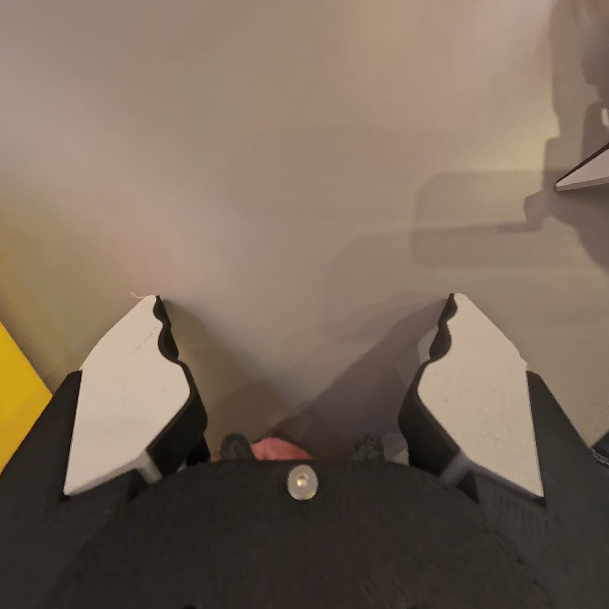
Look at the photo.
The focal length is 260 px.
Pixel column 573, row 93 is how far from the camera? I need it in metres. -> 0.141
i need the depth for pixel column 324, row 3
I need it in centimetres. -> 14.7
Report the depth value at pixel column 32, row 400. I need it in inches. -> 4.4
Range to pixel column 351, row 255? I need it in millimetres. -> 134
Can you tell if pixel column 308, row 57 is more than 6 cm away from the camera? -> Yes
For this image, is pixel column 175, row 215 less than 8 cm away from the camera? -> No
